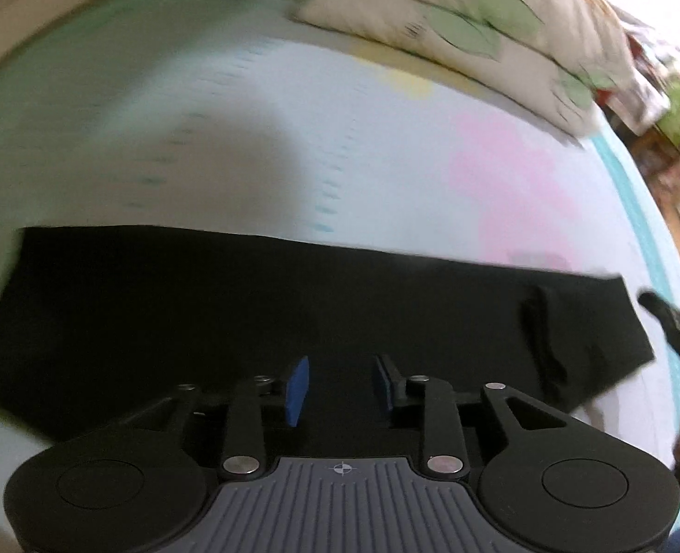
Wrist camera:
[request] Between pixel (59, 167) and pixel (129, 28), how far is it (centimetres)?
[reply] About 34.7 cm
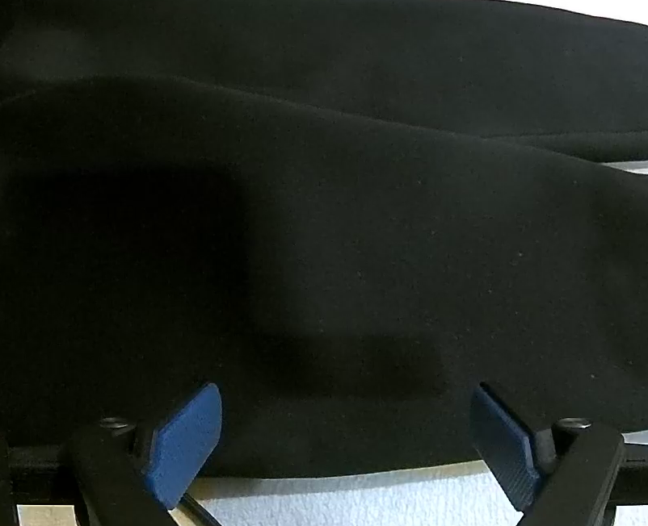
[request] Between pixel (136, 1) and pixel (432, 260), how far is it (centimetres)?
[reply] About 23.9 cm
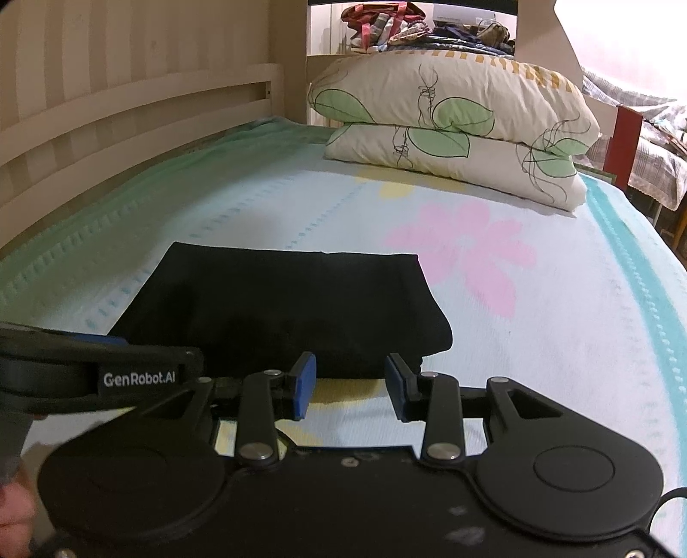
[request] Between pixel (524, 402) and pixel (507, 252), how far is it (centimetres)?
[reply] About 41.4 cm
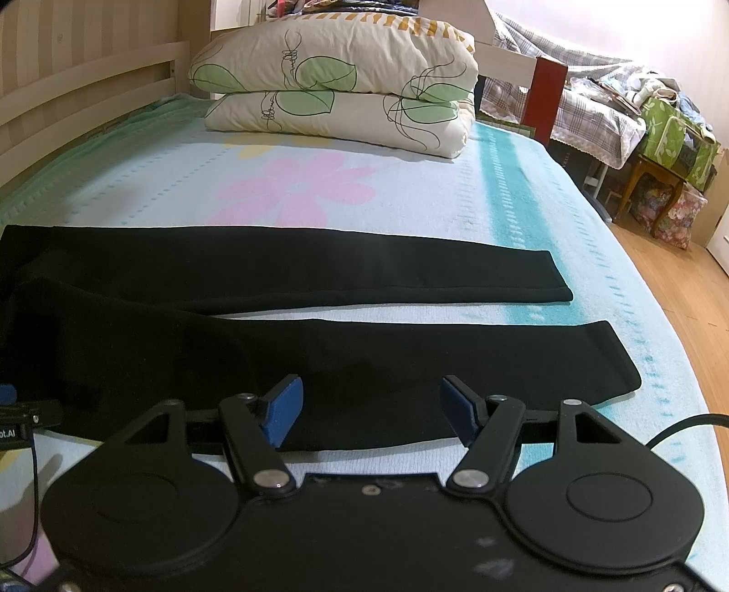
[request] Between pixel (421, 233) and pixel (405, 466), how far is it (centimetres)?
[reply] About 30.2 cm
